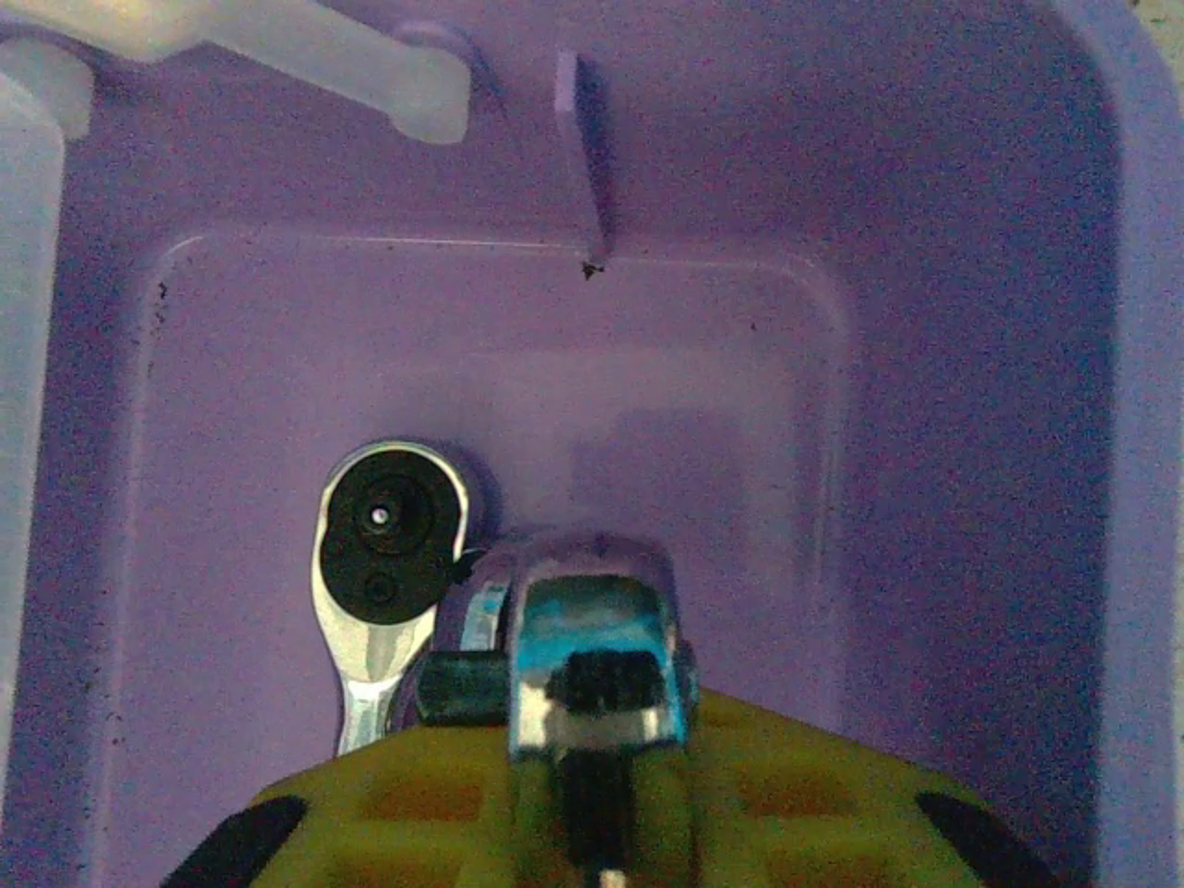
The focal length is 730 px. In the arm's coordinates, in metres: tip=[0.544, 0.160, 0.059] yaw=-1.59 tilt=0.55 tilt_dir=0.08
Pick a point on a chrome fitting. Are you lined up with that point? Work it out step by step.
Chrome fitting: pixel (583, 631)
Where the gripper would land: (605, 720)
Error right in the picture ≈ 0.001 m
Error up in the picture ≈ 0.017 m
Picture right, in the arm's axes = (cos(yaw), sin(yaw)) = (cos(-1.59), sin(-1.59)) = (-0.019, -1.000)
Picture up, in the arm's axes = (-sin(yaw), cos(yaw)) = (1.000, -0.019)
Move = error right × picture right + error up × picture up = 0.001 × (-0.019, -1.000) + 0.017 × (1.000, -0.019) = (0.017, -0.001) m
New position = tip + move = (0.544, 0.160) + (0.017, -0.001) = (0.561, 0.159) m
Length of the move = √(0.017² + (-0.001)²) = 0.017 m
Lined up (within 0.02 m)? 0.017 < 0.02, so yes
